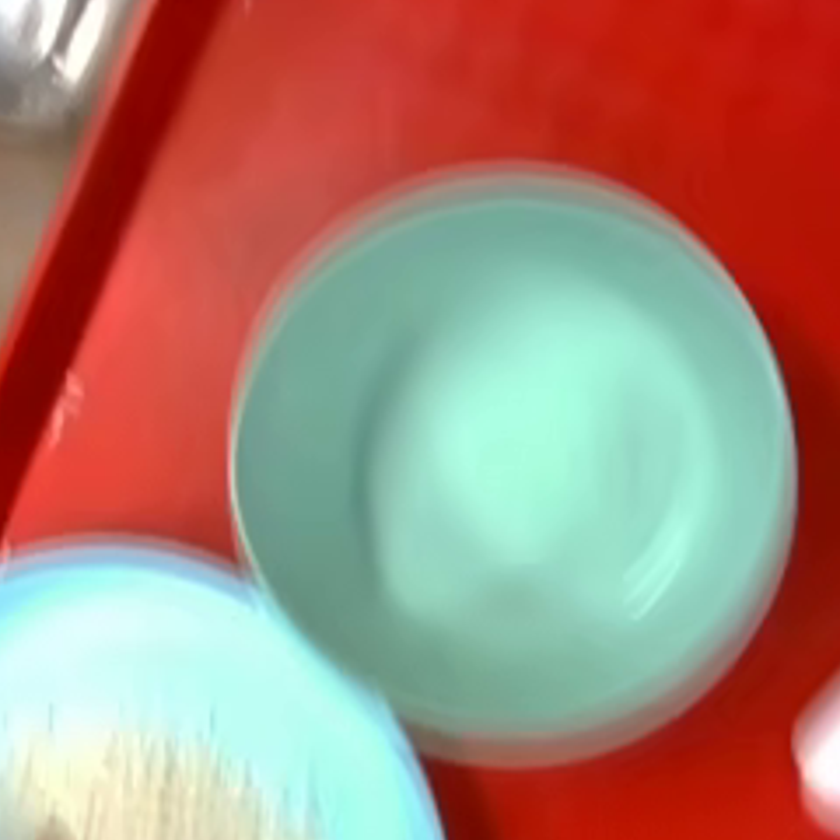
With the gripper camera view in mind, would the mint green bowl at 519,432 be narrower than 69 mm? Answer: no
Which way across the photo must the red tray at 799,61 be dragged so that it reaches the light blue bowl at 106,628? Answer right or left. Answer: left
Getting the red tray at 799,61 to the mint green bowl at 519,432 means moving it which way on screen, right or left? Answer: left
